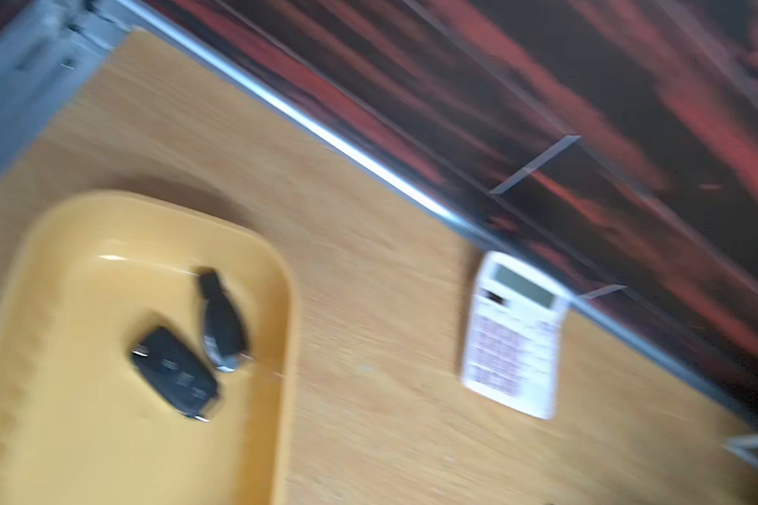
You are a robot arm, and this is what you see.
The longest visible dimension of the black key fob located at (175,370) is 0.066 m.
The black key fob located at (175,370) and the white calculator located at (521,304) sit about 0.373 m from each other.
The range from the camera to the black key fob located at (175,370) is 0.306 m.
The picture puts the white calculator at a depth of 0.494 m.
